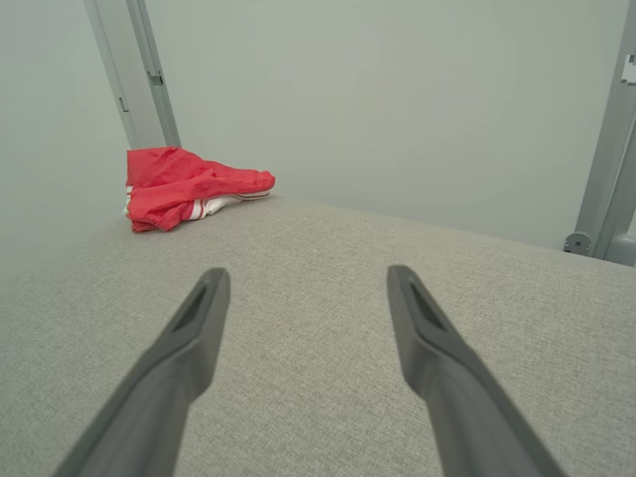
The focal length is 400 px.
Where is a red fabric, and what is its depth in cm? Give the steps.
Location: (174, 179)
Edge pixels: (132, 190), (273, 183)
Size in the image = √((273 - 132)² + (190 - 183)²) = 141 px
Actual size ≈ 19.9 cm
Distance = focal length × actual size / size in the image = 400 × 19.9 / 141 = 56.5 cm
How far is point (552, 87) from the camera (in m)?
0.569
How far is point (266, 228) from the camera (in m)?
0.470
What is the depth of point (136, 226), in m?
0.506
